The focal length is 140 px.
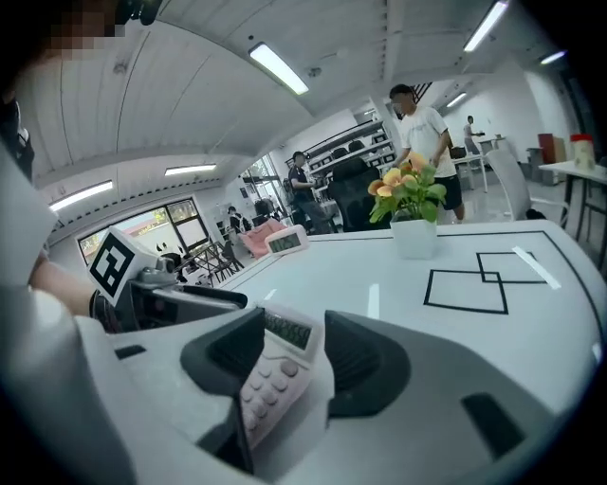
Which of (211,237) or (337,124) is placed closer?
(211,237)

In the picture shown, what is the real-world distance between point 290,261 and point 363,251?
0.20 metres

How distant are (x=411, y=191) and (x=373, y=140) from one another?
3239 millimetres

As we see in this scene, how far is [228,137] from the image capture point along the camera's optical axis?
248.9cm

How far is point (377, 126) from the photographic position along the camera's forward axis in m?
2.24

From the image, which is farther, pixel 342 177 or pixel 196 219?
pixel 196 219

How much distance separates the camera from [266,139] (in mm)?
3278

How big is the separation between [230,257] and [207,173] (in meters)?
3.11

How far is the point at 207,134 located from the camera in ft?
6.77

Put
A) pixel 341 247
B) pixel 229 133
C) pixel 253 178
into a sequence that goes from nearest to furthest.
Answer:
pixel 341 247 < pixel 229 133 < pixel 253 178

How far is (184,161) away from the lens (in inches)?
96.88

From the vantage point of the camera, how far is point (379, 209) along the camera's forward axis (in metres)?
0.20

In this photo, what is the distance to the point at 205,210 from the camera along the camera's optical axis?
4107mm

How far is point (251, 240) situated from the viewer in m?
1.89

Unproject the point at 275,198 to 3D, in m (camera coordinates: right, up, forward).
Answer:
(-0.911, 1.745, 5.443)

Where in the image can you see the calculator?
(267, 370)

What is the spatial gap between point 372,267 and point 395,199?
0.375 ft

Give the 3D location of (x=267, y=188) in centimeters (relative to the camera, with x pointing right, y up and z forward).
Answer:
(-119.0, 212.3, 527.5)
